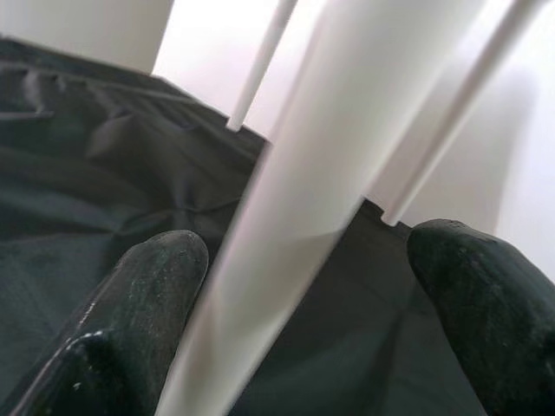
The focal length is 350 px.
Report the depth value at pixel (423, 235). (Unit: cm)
9.4 cm.
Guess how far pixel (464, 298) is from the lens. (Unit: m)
0.074 m.
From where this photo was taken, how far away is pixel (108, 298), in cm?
6.2 cm.
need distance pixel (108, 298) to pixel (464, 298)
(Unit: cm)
7.1 cm.
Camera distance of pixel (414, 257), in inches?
3.9 in.
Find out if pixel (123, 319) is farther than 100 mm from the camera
No.
